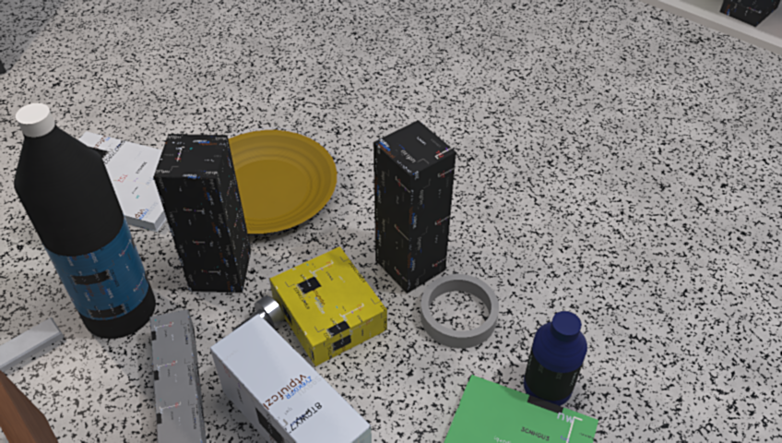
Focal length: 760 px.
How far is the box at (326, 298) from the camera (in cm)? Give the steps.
Real size ~ 12.0 cm
Opposite edges: (307, 261), (352, 346)
Apparent size = sqrt((352 - 307)**2 + (346 - 261)**2) = 96 px
Depth = focal length * real size / apparent size = 760 * 12.0 / 96 = 95.0 cm
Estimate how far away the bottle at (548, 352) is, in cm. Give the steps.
Real size ~ 5.4 cm
Opposite edges: (531, 347), (582, 364)
Apparent size = sqrt((582 - 531)**2 + (364 - 347)**2) = 54 px
Depth = focal length * real size / apparent size = 760 * 5.4 / 54 = 76.0 cm
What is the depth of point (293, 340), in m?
0.91
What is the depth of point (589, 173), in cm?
110.3
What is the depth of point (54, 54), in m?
1.29
